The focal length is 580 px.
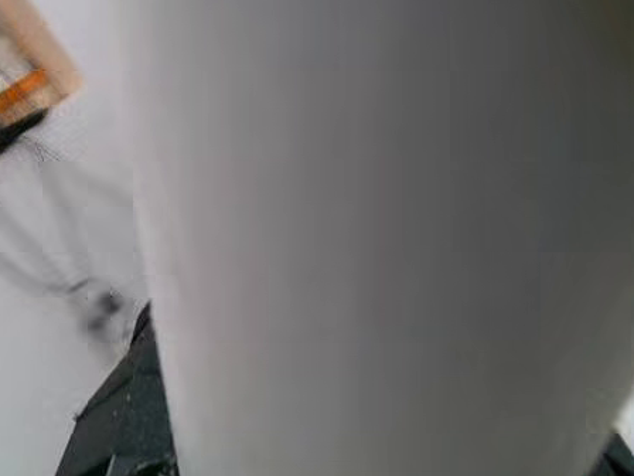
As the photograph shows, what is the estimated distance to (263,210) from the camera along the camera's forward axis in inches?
1.65

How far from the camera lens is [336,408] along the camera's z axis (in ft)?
0.166

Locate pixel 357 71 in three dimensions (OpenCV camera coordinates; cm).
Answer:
(0.3, -1.1, 3.7)

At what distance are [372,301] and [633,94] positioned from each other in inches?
0.86

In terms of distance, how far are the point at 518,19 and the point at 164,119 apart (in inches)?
0.99

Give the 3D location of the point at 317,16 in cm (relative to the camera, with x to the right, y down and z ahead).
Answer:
(0.0, -1.4, 3.7)

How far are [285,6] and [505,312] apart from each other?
2.7cm

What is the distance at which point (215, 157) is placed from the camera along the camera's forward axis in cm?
4.2

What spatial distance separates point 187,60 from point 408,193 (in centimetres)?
1.8

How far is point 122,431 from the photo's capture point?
0.204 ft

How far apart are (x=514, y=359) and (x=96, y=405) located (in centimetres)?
5.5

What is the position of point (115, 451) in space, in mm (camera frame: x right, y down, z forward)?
(-21, 23, 59)

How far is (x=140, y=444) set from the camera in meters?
0.061

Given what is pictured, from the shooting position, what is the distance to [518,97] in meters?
0.036

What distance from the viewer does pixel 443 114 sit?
36mm

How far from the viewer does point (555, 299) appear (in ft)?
0.146

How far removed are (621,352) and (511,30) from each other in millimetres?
33

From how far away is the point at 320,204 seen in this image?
40 mm
